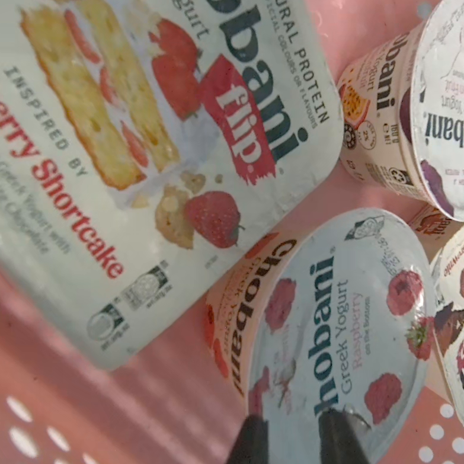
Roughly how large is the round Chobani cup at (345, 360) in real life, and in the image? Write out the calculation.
Physical size: about 9.3 cm
Opposite edges: (284, 232), (388, 448)
Size in pixels = sqrt((388 - 284)^2 + (448 - 232)^2) = 240 px
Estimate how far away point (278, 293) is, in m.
0.124
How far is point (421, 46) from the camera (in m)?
0.157
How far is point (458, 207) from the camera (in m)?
0.185
